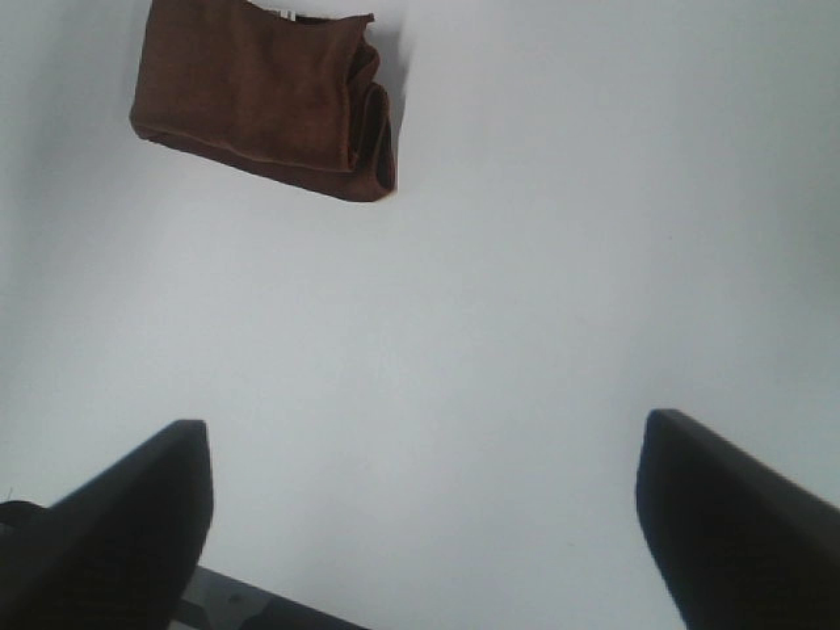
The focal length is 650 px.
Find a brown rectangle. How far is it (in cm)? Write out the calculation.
Location: (264, 99)
Edges: (137, 82), (389, 111)
Apparent size = √((389 - 137)² + (111 - 82)²) = 254 px
True size ≈ 16.4 cm
Depth = focal length × true size / apparent size = 650 × 16.4 / 254 = 42.0 cm
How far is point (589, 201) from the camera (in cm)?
39.5
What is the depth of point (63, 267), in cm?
47.8
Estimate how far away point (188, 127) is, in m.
0.423
